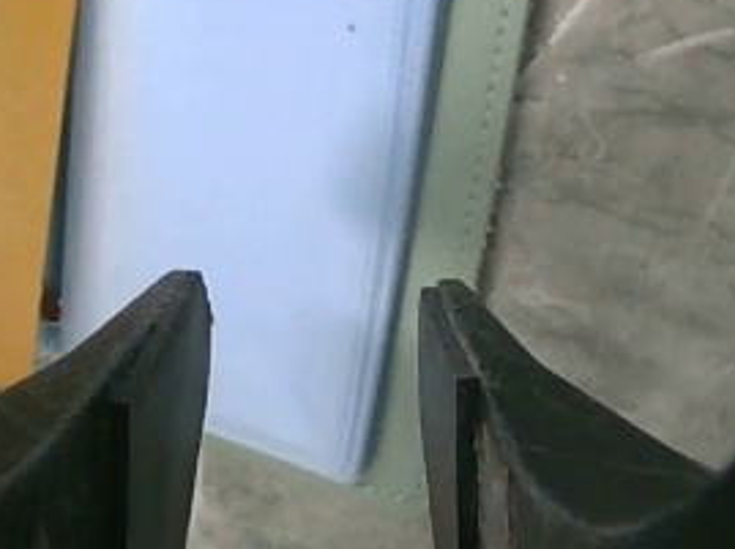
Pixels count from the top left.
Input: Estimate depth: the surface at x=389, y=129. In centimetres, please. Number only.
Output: 16.9
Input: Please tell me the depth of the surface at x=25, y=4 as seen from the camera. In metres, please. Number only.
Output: 0.175
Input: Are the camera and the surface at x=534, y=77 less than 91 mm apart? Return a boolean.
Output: False
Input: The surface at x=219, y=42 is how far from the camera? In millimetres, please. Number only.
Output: 173
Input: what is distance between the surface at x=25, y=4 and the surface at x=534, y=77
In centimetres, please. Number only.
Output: 8.5
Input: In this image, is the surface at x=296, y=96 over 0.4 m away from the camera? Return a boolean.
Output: False
